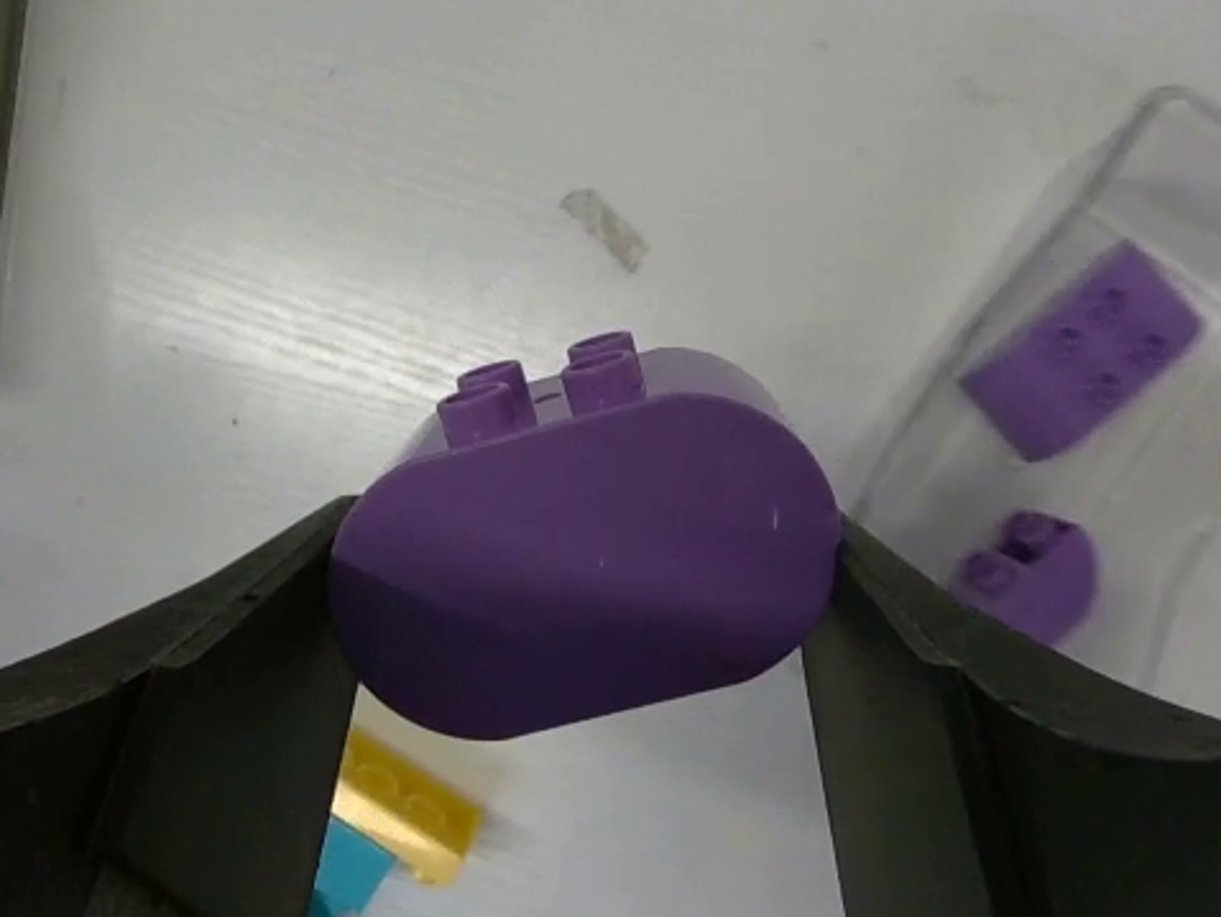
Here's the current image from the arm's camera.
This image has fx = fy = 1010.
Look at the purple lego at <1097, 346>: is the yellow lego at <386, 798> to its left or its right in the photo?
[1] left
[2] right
1

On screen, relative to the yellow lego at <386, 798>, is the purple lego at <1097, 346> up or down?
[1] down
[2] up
2

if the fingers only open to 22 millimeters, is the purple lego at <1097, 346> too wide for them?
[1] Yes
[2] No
1

